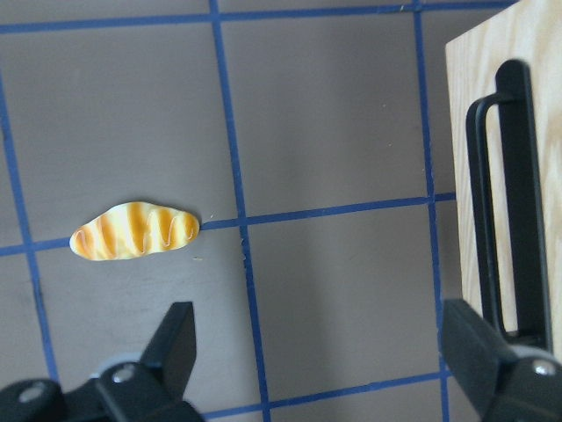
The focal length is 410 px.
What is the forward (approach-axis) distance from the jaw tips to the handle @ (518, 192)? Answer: I'd say 6.4 in.
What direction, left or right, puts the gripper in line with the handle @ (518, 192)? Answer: Should be right.
